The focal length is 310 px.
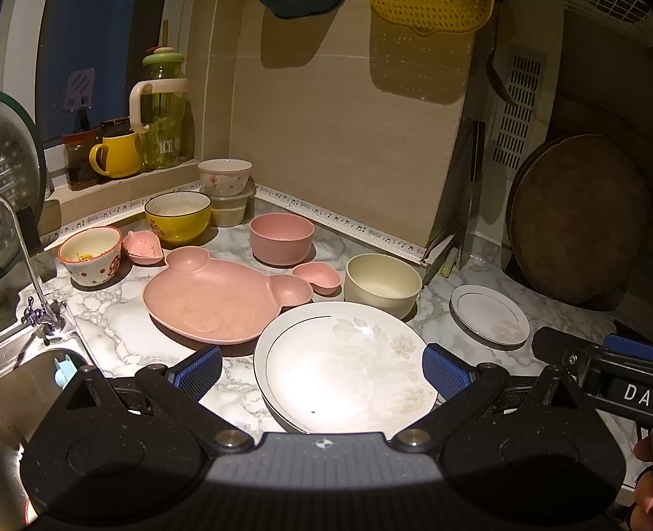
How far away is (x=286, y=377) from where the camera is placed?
0.319 m

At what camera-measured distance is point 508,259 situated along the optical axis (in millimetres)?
611

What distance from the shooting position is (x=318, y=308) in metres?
0.390

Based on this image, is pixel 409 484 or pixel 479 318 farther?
pixel 479 318

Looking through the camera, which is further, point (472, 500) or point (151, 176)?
point (151, 176)

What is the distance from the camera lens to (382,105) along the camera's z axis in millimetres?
431

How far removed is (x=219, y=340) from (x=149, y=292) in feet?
0.448

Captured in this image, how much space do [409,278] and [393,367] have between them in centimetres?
15.8

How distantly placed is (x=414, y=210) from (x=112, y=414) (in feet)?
1.554

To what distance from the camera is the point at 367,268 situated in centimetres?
48.0

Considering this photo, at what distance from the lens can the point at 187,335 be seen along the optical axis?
320 mm

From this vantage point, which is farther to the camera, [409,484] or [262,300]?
[262,300]

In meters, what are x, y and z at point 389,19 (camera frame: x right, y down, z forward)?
(0.096, -0.371, 0.353)

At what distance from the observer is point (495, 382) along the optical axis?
79 millimetres

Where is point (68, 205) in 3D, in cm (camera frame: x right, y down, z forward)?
(-44.5, -10.6, 39.2)

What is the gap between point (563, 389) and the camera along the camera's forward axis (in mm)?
69

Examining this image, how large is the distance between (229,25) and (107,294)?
0.569 meters

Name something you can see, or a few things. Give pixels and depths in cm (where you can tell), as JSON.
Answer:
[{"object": "spotted bowl", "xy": [90, 256]}, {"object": "pink bear-shaped plate", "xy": [214, 298], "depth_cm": 42.1}, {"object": "small white plate", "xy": [487, 313], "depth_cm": 48.1}, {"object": "yellow bowl", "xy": [177, 214]}, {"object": "large white floral plate", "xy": [347, 364], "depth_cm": 35.2}, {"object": "mug", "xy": [115, 155], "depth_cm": 44.5}]
